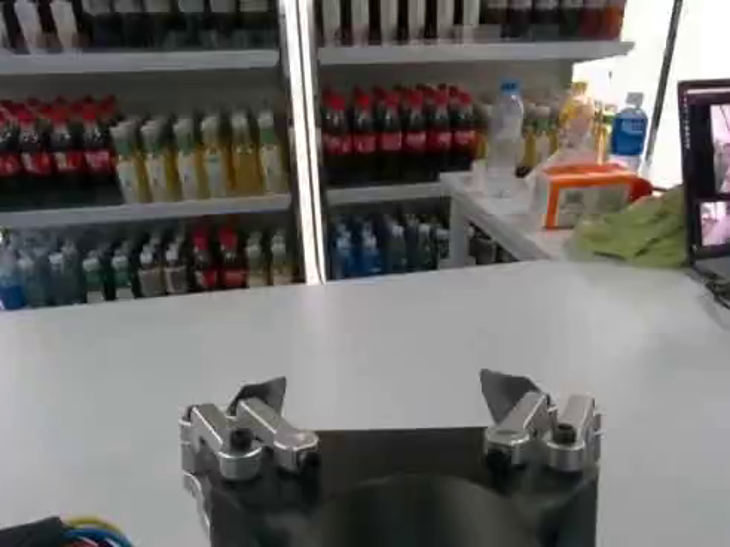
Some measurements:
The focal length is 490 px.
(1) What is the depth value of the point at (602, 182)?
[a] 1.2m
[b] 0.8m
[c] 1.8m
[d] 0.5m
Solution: [b]
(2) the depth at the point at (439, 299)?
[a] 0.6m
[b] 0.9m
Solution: [a]
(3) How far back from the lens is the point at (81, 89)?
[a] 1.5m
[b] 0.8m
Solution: [a]
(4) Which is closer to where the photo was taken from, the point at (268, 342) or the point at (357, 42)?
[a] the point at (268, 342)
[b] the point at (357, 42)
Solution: [a]
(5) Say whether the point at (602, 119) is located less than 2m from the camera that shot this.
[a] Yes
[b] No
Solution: [a]
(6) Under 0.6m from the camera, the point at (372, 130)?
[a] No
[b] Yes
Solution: [a]
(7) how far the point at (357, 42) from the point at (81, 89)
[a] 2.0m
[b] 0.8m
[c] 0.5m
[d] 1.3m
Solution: [b]
